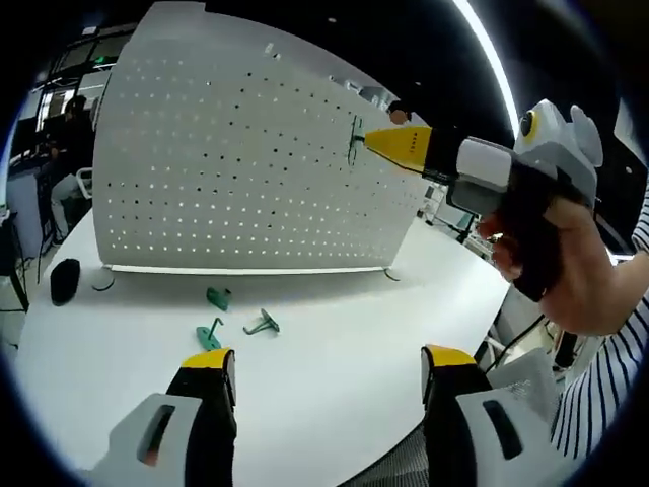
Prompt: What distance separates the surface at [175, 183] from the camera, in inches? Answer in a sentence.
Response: The range from the camera to the surface at [175, 183] is 9.6 inches.

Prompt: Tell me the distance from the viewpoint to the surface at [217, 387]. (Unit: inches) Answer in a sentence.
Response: The surface at [217, 387] sits 2.6 inches from the camera.

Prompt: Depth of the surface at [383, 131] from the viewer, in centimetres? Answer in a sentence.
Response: The surface at [383, 131] is at a depth of 12.3 centimetres.

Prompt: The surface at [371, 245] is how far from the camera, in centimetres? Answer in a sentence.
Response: The surface at [371, 245] appears at a camera distance of 52.9 centimetres.

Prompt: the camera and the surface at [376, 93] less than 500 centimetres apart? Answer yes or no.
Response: Yes

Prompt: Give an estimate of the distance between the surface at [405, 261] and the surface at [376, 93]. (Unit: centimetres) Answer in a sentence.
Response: The estimated distance from the surface at [376, 93] to the surface at [405, 261] is 263.7 centimetres.

